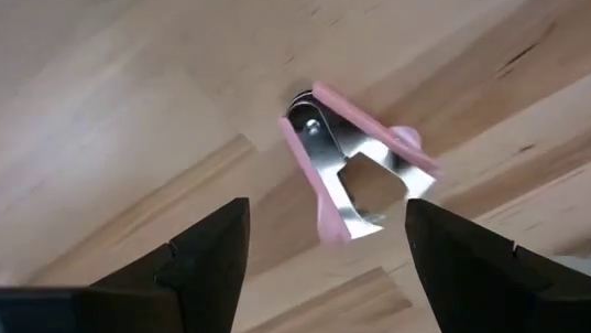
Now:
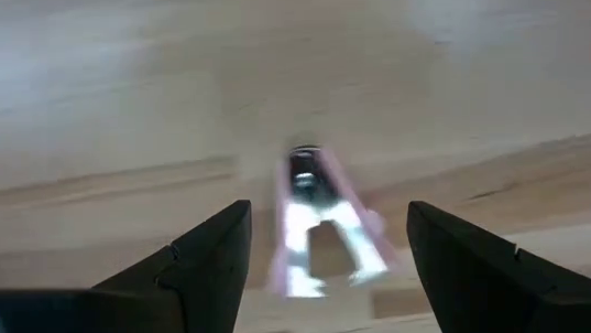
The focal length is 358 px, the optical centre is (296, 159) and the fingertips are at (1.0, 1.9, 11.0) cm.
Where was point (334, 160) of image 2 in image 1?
[330, 96]
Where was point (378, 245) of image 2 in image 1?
[415, 161]
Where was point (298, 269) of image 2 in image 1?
[347, 212]
